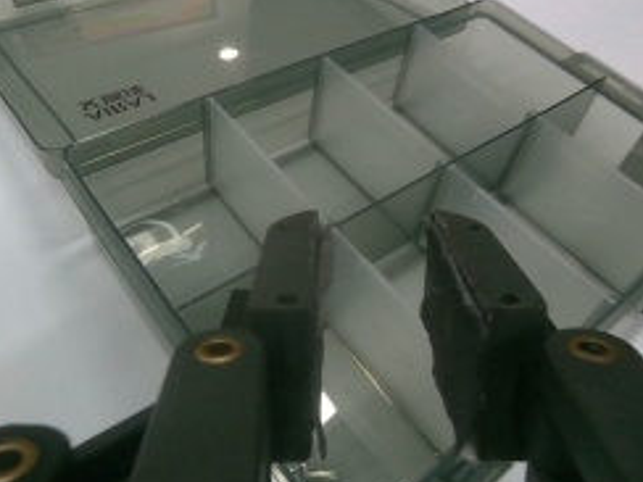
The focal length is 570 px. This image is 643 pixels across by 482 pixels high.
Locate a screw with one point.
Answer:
[322,472]

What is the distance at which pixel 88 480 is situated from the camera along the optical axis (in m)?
0.063

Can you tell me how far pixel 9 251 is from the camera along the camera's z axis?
0.186 metres

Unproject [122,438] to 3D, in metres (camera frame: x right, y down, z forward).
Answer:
(-0.023, 0.023, 0.068)

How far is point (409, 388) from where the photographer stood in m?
0.162

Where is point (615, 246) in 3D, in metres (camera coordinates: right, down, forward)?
(0.103, 0.002, 0.200)

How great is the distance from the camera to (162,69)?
0.828 ft

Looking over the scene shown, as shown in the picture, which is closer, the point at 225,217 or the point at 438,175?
the point at 438,175

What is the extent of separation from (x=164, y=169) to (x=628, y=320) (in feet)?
0.563

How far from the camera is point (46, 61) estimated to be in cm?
24.4

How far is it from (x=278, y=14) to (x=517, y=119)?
0.143 metres

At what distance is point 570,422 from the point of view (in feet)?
0.209

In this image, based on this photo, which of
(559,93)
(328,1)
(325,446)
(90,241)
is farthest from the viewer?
(328,1)

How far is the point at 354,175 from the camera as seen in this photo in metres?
0.221

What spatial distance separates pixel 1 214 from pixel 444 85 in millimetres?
172

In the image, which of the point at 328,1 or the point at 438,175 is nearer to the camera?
the point at 438,175

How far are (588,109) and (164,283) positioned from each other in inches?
7.15

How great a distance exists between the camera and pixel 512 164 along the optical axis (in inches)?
8.60
